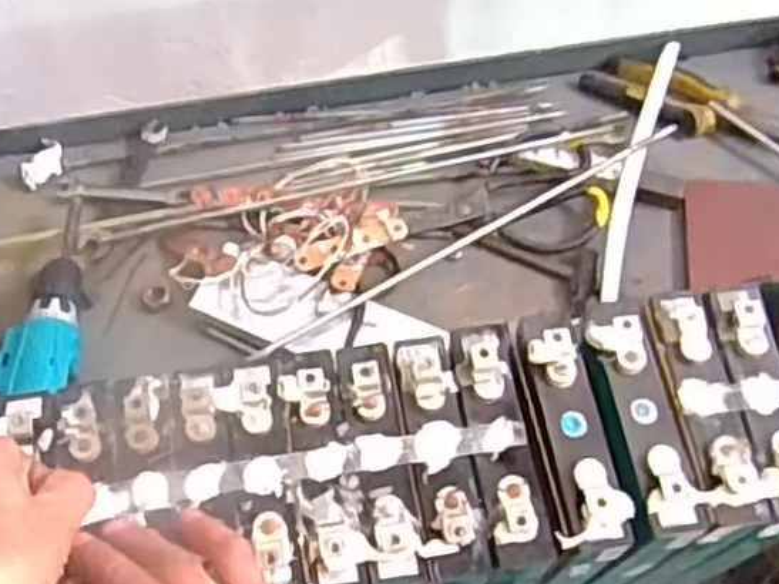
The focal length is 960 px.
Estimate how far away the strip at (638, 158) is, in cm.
90.6
